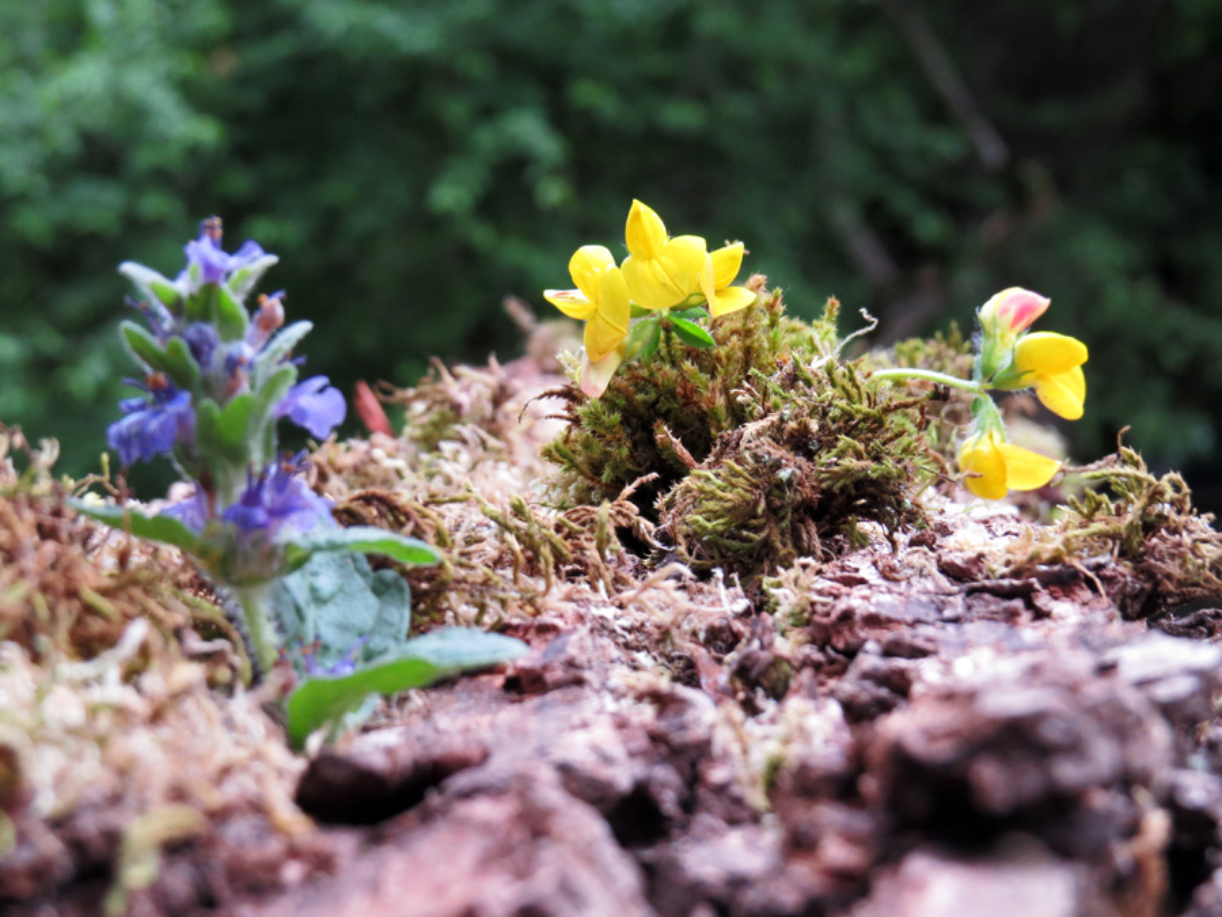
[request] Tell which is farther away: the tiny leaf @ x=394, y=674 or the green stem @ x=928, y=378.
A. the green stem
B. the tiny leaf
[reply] A
